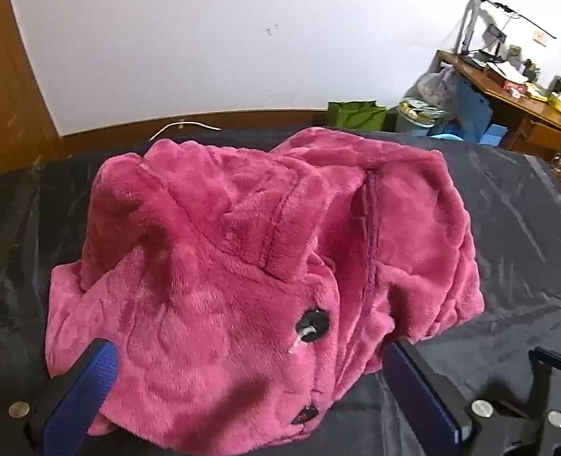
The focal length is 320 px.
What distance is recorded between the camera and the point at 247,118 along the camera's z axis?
63.92 inches

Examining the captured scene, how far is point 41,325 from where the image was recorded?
263mm

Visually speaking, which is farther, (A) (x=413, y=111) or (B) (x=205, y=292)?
(A) (x=413, y=111)

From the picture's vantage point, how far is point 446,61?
1.37m

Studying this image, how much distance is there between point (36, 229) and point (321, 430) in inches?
17.01

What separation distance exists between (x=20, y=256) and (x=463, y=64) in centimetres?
190.7

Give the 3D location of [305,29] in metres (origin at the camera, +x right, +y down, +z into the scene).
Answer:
(0.140, -0.941, 1.282)

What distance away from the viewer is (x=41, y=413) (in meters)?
0.05

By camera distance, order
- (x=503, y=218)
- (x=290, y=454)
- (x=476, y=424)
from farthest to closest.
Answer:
(x=503, y=218), (x=290, y=454), (x=476, y=424)

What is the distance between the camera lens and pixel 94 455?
0.625 feet

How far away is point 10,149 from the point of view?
0.98m

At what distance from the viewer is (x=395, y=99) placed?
5.379ft

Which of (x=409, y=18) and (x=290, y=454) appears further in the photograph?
(x=409, y=18)

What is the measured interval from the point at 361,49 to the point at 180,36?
2.879 ft

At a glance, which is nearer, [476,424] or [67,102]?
[476,424]

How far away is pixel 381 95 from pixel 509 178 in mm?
1308

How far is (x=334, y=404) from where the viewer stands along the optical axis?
24.7 cm

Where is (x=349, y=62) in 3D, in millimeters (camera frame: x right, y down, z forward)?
(370, -852, 1444)

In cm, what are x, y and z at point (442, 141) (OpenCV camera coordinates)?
(30.5, -16.4, 52.1)

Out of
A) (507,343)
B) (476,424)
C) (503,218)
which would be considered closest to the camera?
(476,424)

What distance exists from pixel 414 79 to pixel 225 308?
1.82m

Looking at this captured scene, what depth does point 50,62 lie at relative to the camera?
108.9 cm

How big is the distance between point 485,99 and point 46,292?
1.78 m
